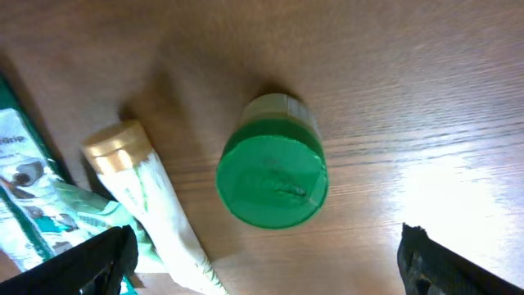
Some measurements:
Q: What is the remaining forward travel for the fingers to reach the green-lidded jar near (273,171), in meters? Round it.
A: 0.06 meters
